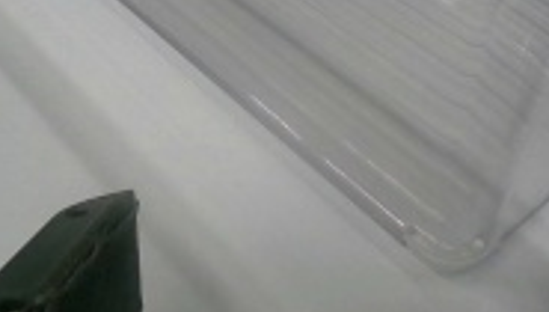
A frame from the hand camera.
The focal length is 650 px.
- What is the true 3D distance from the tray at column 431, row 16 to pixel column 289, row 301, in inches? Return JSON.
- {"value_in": 3.8}
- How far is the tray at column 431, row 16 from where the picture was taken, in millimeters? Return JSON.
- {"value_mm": 180}
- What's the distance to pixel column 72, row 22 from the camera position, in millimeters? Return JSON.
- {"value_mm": 184}
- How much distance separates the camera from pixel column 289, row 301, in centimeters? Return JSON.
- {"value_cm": 12.4}
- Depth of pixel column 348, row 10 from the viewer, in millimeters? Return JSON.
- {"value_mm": 183}
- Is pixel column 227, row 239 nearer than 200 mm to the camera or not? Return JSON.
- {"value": true}
